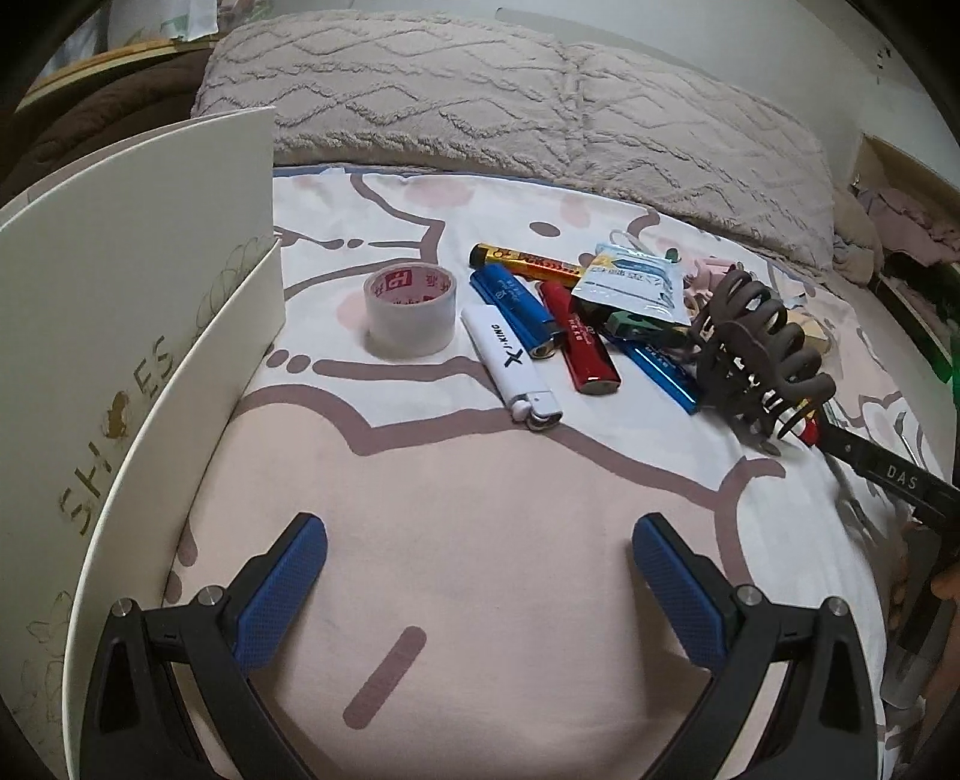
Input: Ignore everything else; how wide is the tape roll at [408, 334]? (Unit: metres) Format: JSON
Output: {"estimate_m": 0.040}
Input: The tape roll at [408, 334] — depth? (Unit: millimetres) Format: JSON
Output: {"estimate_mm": 160}
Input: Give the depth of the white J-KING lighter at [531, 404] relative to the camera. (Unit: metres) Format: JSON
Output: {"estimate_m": 0.143}
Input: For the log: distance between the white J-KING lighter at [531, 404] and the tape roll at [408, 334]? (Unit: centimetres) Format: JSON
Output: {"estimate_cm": 6.3}
